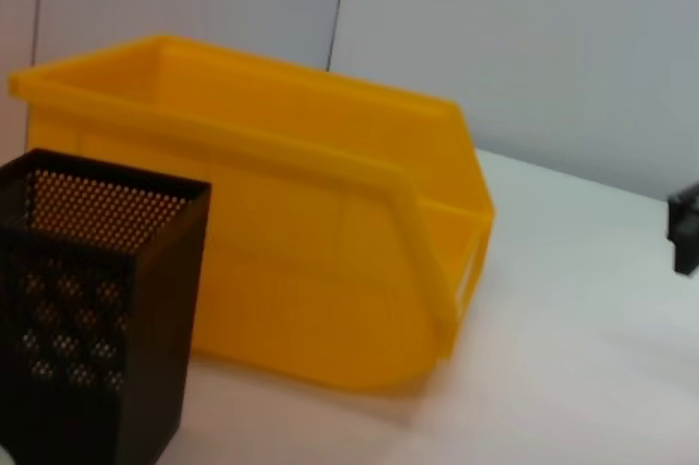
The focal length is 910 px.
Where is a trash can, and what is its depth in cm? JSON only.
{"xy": [270, 196], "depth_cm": 40.8}
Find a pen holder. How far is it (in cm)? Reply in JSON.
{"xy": [90, 302], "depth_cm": 29.9}
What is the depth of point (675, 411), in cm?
48.1
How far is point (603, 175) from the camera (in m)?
0.89
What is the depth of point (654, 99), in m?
0.87
